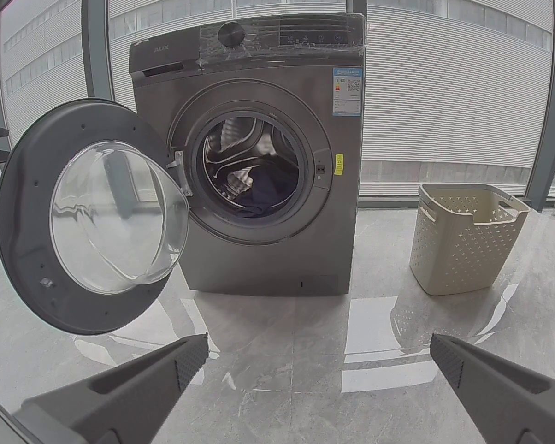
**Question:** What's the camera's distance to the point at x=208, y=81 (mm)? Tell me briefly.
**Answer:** The z-distance from the camera to the point at x=208, y=81 is 514 mm.

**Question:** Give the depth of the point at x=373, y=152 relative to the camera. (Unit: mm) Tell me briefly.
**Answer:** Relative to the camera, the point at x=373, y=152 sits at a depth of 1255 mm.

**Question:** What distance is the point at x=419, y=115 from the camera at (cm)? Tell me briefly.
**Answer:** In this image, the depth of the point at x=419, y=115 is roughly 111.2 cm.

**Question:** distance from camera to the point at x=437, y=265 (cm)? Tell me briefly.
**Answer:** Measured from the camera, the point at x=437, y=265 is 67.9 cm away.

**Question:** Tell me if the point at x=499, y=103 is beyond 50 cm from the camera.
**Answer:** Yes.

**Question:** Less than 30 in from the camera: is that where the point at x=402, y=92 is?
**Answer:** No.

